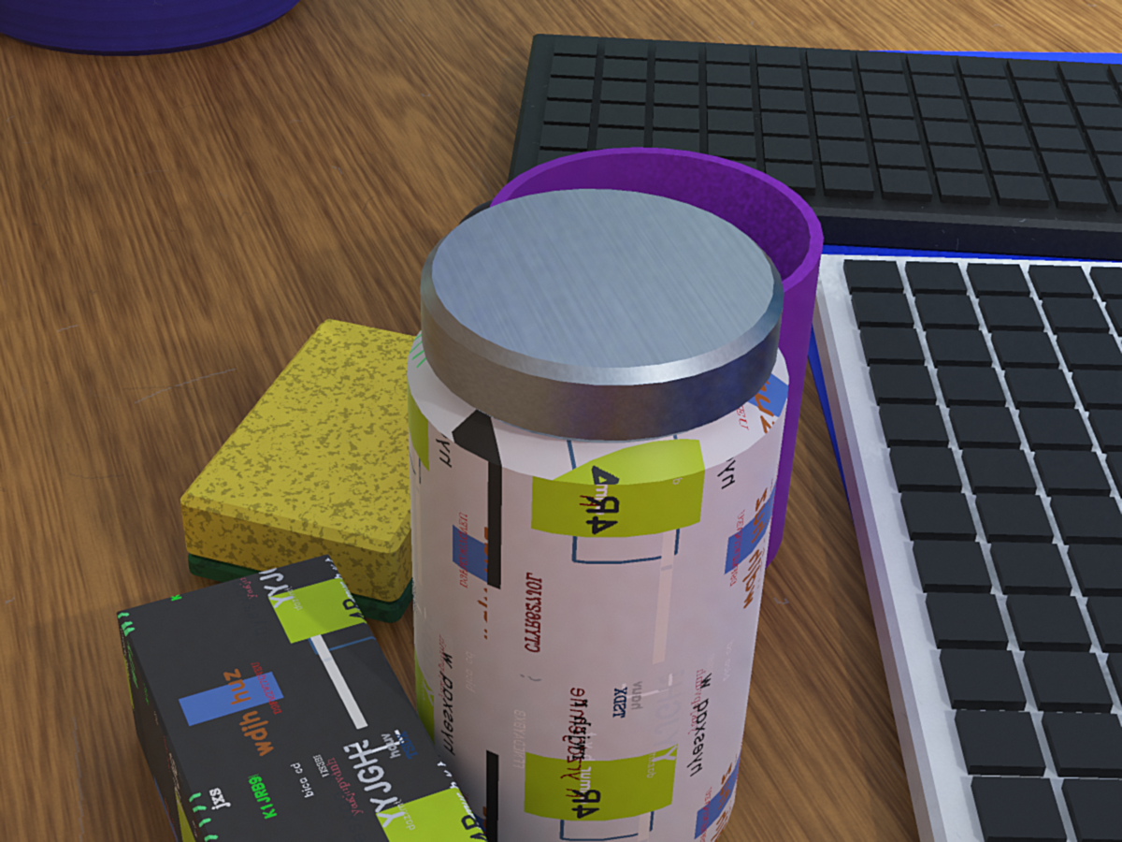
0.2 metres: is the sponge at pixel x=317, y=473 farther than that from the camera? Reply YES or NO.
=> YES
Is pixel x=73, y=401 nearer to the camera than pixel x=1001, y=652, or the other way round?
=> pixel x=1001, y=652
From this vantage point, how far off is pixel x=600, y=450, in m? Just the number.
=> 0.282
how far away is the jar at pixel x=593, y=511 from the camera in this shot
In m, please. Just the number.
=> 0.285
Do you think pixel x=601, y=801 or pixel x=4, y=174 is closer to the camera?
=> pixel x=601, y=801
